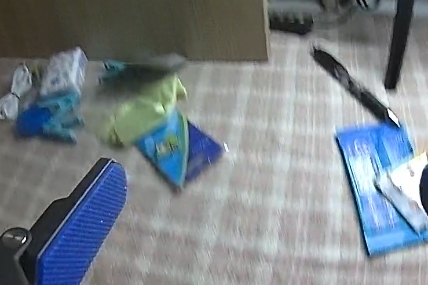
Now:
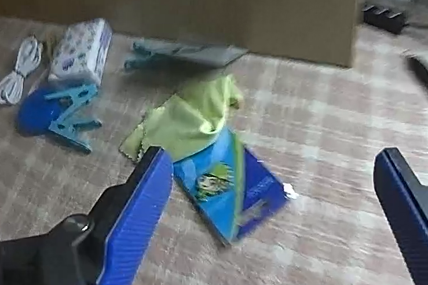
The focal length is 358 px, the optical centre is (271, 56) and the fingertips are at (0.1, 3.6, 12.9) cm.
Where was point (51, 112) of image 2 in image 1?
[43, 117]
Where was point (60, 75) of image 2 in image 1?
[49, 89]
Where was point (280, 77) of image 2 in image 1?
[214, 75]
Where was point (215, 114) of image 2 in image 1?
[167, 101]
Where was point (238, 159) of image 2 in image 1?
[185, 131]
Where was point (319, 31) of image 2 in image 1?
[240, 37]
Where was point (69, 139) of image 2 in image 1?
[59, 135]
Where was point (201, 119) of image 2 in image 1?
[157, 106]
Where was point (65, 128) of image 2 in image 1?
[55, 127]
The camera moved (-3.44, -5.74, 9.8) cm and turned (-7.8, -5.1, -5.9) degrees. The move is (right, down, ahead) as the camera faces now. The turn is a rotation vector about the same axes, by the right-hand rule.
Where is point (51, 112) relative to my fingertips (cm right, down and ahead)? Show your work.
In image 1: (43, 117)
Lens distortion: large, but it has little effect on this depth
With the camera's turn undone = (43, 117) rotated by (7.8, 5.1, 5.9) degrees = (85, 45)
Disparity in y = 45 - 112 = -67 px
Pixels from centre = 45 - 56 = -11 px
Depth = (focal length * move down - pixels from centre * move ahead) / disparity = (358 * (-5.74) - (-11) * 9.8) / (-67) = (-2054.92 - (-107.8)) / (-67) = -1947.12 / (-67) = 29.1 cm
Right of the camera: about -21.0 cm
Down from the camera: about 5.3 cm
Offset = (right, down, depth) - fingertips = (-21.0, 5.3, 29.1) - (0.1, 3.6, 12.9) = (-21.1, 1.7, 16.2) cm
Between the fingers? no
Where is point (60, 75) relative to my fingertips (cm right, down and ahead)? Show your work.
In image 1: (49, 89)
Lens distortion: large, but it has little effect on this depth
With the camera's turn undone = (49, 89) rotated by (7.8, 5.1, 5.9) degrees = (91, 19)
Disparity in y = 19 - 75 = -56 px
Pixels from centre = 19 - 56 = -37 px
Depth = (focal length * move down - pixels from centre * move ahead) / disparity = (358 * (-5.74) - (-37) * 9.8) / (-56) = (-2054.92 - (-362.6)) / (-56) = -1692.32 / (-56) = 30.2 cm
Right of the camera: about -20.4 cm
Down from the camera: about 1.8 cm
Offset = (right, down, depth) - fingertips = (-20.4, 1.8, 30.2) - (0.1, 3.6, 12.9) = (-20.5, -1.8, 17.3) cm
Between the fingers? no
